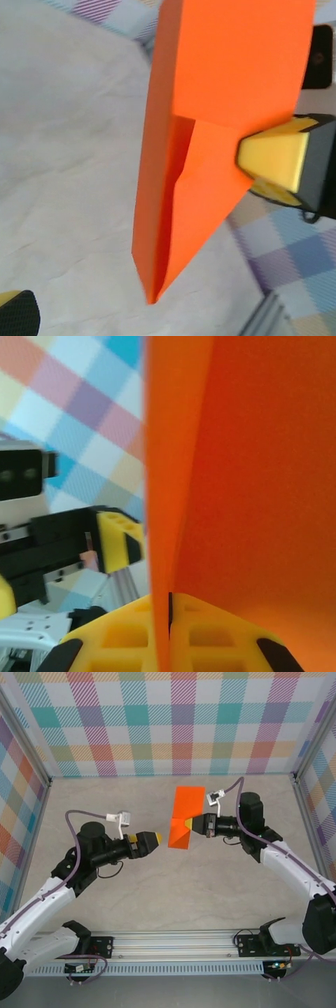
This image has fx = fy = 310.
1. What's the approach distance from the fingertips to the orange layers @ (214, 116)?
8.6 cm
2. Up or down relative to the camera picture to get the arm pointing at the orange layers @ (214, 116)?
Up
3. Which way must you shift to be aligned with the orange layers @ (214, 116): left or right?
Right
